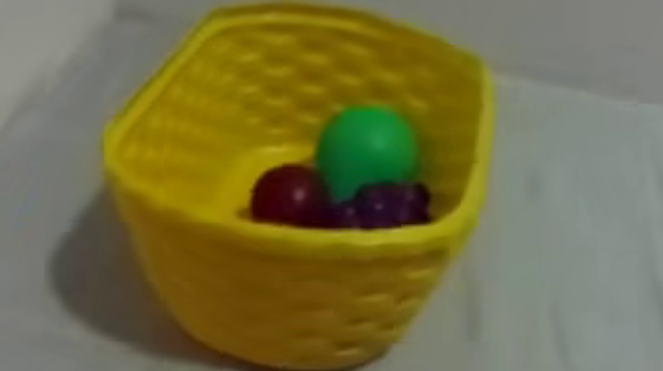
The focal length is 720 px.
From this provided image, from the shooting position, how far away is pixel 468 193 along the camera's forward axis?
0.320m

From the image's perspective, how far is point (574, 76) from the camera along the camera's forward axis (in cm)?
65.3

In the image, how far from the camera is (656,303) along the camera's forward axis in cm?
41.8

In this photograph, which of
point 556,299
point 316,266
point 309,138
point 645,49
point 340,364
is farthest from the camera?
point 645,49

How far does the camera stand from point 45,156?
20.57 inches

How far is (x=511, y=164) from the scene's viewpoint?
21.24 inches

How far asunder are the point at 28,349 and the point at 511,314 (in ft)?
0.928

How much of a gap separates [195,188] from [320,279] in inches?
6.86

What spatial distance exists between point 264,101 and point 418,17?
0.750 ft

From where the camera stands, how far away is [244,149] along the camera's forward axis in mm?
507

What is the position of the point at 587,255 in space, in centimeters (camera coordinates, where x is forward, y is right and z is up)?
(45.4, 16.9, -4.6)

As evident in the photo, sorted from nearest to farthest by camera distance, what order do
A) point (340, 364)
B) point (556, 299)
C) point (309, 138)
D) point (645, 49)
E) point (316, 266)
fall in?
point (316, 266) < point (340, 364) < point (556, 299) < point (309, 138) < point (645, 49)

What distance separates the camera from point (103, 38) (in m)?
0.687

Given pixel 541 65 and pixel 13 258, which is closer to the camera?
pixel 13 258

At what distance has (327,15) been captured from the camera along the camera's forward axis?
1.587 feet

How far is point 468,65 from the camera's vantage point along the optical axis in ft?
1.449

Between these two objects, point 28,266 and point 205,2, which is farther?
point 205,2

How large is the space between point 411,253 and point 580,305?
0.173 m

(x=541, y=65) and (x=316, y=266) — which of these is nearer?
(x=316, y=266)

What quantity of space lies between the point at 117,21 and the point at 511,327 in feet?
1.722

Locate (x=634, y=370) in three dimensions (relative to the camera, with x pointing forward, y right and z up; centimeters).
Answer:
(37.4, 17.1, -10.5)

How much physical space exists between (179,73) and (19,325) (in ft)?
0.575

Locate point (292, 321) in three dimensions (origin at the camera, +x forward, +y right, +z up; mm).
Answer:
(330, -19, -63)
